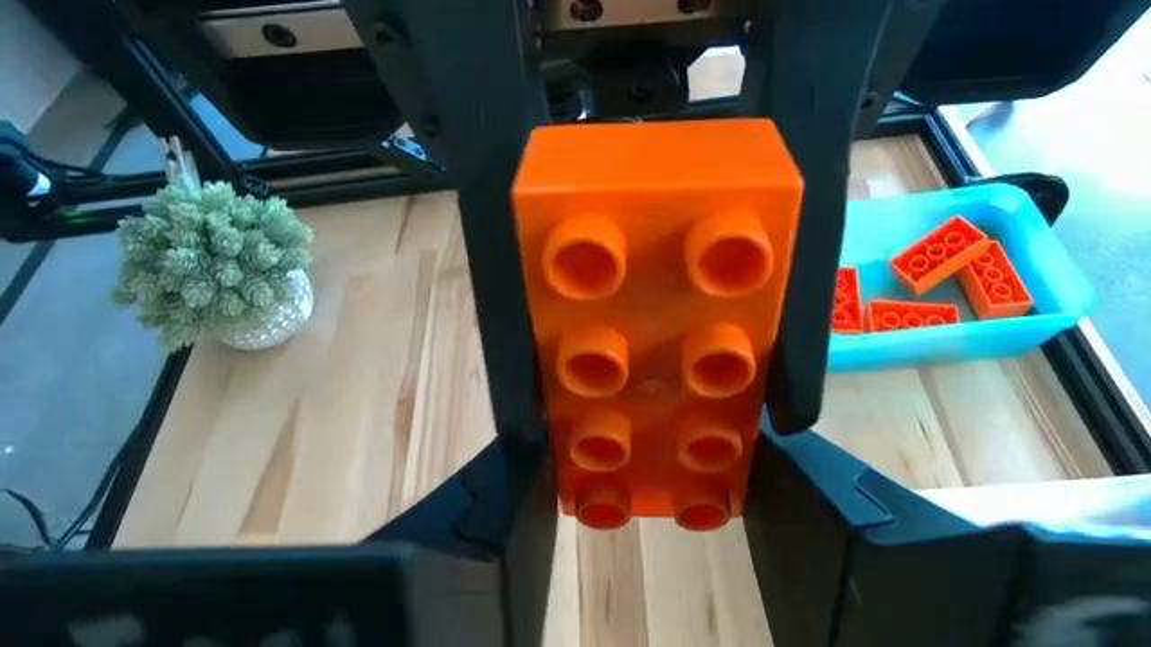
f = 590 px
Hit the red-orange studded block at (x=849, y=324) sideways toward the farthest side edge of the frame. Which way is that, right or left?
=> Left.
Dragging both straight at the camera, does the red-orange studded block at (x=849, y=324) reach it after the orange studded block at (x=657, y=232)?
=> Yes.
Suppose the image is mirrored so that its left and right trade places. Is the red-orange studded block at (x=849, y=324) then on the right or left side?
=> Left.
